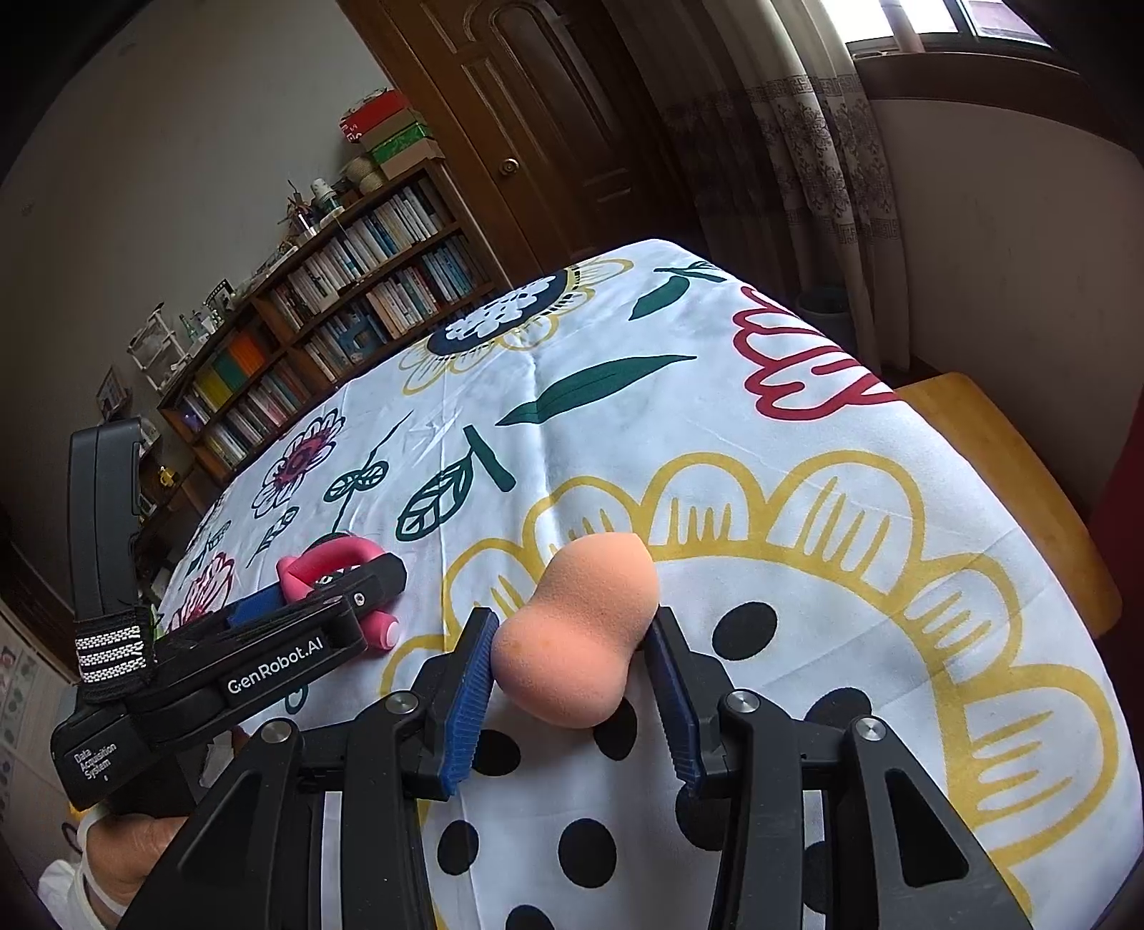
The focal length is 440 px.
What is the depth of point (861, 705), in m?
0.086
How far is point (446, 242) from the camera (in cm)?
127.9
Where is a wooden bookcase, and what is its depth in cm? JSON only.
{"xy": [256, 308], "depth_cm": 118.6}
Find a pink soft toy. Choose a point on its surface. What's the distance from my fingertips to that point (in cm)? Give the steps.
Where the fingertips would meet: at (579, 624), depth: about 12.9 cm
Pink soft toy: at (562, 654), depth: about 9.3 cm
Forward = object depth - fingertip depth = 9.3 - 12.9 = -3.6 cm
Right of the fingertips: about -0.4 cm
Down from the fingertips: about -0.3 cm
Total distance = sqrt(forward^2 + right^2 + down^2) = sqrt((-3.6)^2 + (-0.4)^2 + (-0.3)^2) = 3.6 cm
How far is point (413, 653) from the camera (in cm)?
16.2
